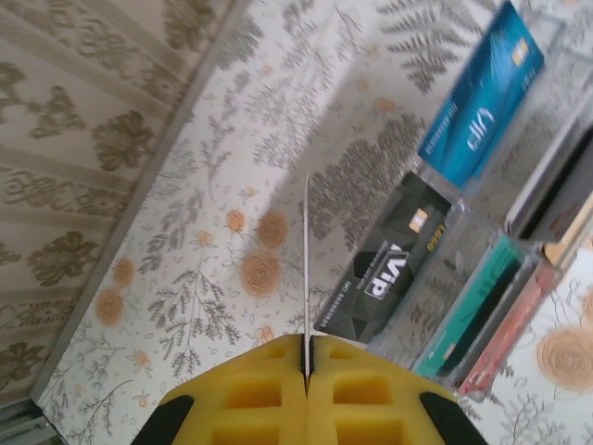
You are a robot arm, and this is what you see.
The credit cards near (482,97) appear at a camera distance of 184 millimeters.
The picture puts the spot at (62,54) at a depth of 282 millimeters.
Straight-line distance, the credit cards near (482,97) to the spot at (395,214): 76 millimeters.
